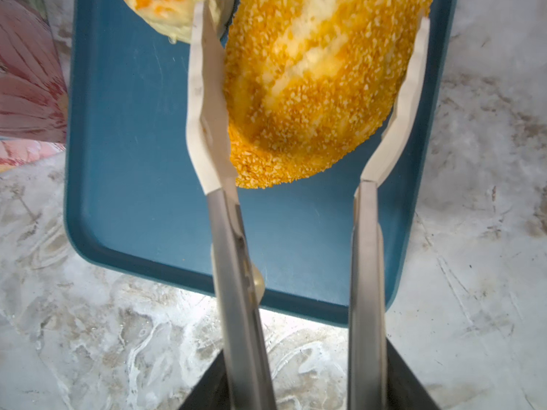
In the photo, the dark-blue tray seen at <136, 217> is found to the left of the gripper.
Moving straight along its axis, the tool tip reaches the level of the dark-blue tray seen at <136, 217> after 11.8 cm.
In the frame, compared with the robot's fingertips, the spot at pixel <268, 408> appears lower.
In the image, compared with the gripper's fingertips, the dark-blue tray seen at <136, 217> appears higher.
